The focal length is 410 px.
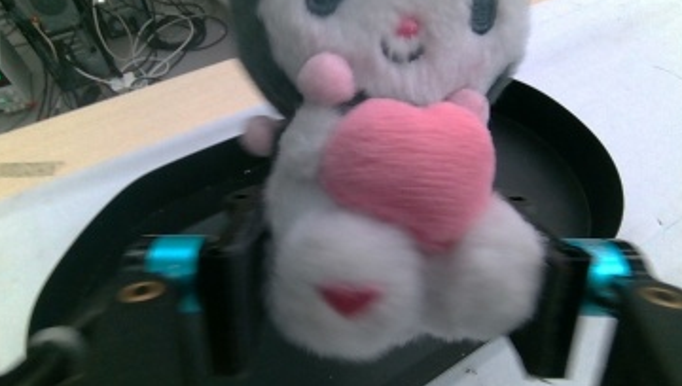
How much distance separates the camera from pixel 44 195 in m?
0.244

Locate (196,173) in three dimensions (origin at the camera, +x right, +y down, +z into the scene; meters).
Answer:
(-0.081, -0.011, 0.227)

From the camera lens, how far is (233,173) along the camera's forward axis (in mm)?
241

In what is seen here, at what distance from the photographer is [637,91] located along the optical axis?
0.304 meters

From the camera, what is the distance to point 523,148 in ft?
0.867

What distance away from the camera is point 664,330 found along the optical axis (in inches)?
2.42

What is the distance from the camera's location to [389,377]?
18.3 centimetres

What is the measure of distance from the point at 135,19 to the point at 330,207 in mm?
1580

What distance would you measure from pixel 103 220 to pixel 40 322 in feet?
0.170

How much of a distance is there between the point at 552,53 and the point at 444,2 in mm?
271

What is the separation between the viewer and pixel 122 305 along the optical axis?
0.212 feet

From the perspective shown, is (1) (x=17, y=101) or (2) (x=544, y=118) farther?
(1) (x=17, y=101)

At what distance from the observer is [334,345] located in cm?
8.2

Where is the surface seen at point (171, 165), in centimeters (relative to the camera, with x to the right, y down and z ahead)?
(-9.0, -1.4, 21.5)

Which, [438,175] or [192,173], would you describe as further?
[192,173]

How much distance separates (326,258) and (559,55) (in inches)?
12.94

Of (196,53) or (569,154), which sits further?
(196,53)

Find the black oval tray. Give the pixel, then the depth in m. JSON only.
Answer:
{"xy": [574, 159], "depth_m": 0.246}
